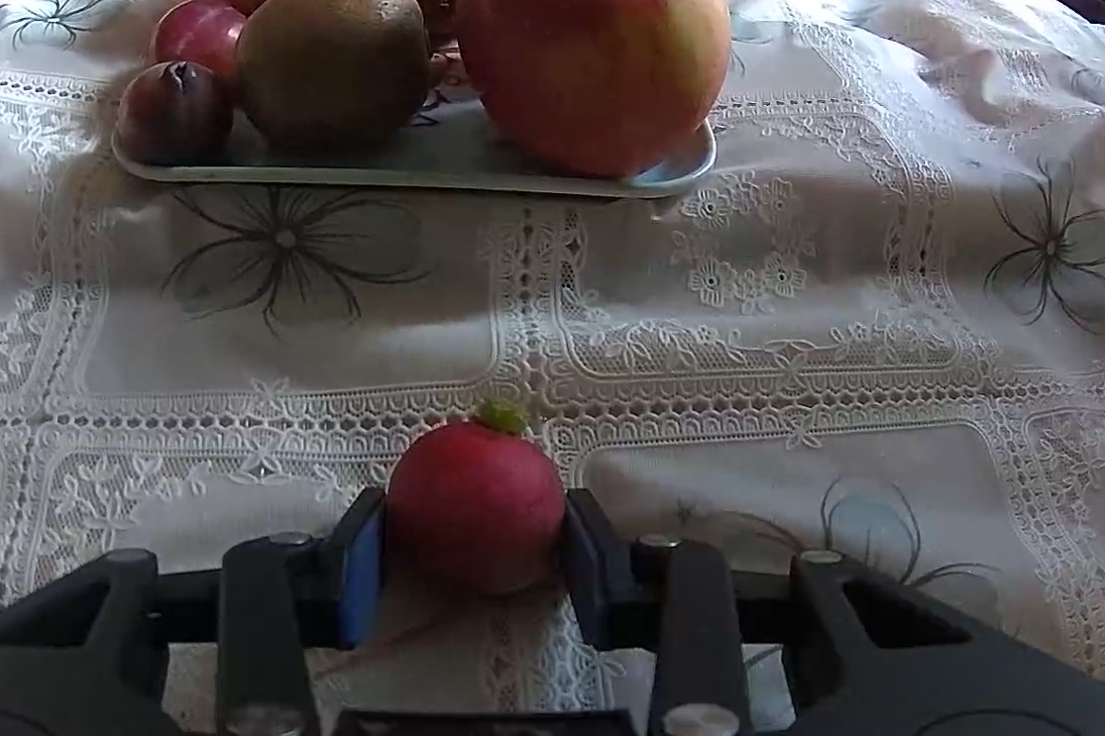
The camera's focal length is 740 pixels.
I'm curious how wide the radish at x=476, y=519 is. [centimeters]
I'd estimate 3.1 centimeters.
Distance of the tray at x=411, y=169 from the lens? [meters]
About 0.203 meters from the camera.
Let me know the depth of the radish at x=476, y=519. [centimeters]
Looks like 12.2 centimeters.
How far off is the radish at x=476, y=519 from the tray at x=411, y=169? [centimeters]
11.3 centimeters
